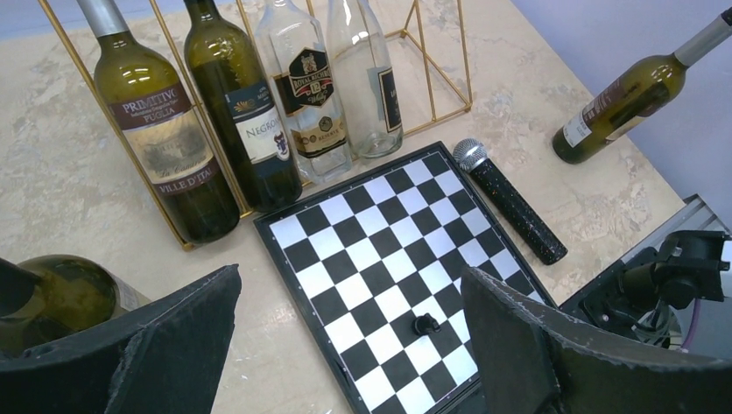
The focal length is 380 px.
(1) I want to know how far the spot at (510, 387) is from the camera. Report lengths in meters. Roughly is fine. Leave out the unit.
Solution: 0.10
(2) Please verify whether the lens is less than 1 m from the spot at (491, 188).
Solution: Yes
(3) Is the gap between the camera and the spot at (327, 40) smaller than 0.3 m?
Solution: No
